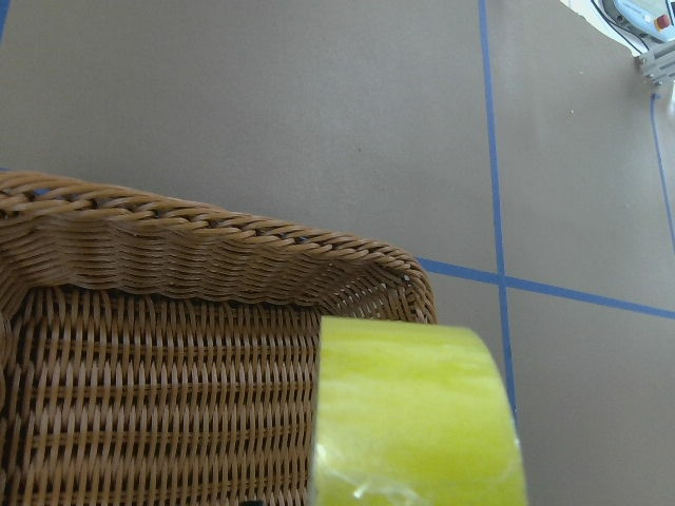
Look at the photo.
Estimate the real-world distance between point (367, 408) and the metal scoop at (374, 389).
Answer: I can't spot any metal scoop.
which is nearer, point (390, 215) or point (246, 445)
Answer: Point (246, 445).
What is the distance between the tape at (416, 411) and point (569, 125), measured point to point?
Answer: ~56.2 cm
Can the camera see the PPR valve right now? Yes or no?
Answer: no
